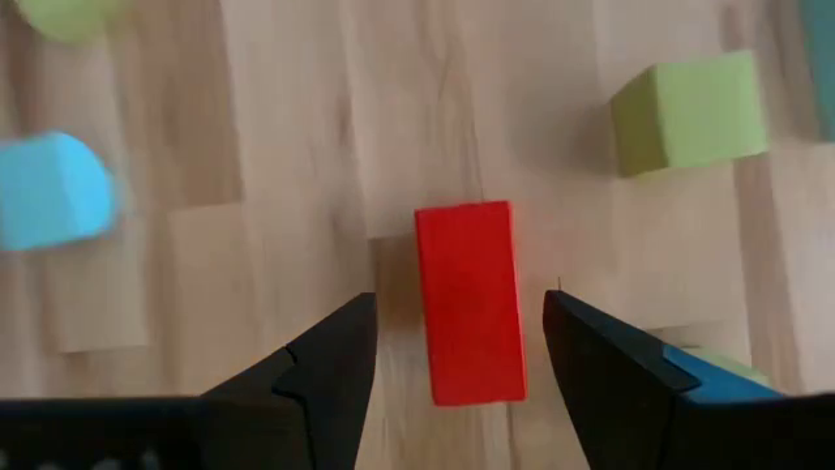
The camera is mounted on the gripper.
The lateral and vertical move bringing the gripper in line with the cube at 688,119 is 0.068m right and 0.044m up.
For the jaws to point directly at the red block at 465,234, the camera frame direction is up.
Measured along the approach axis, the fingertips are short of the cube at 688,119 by 0.034m.
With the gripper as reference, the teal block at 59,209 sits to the left.
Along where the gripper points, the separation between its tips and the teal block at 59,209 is 0.044m.
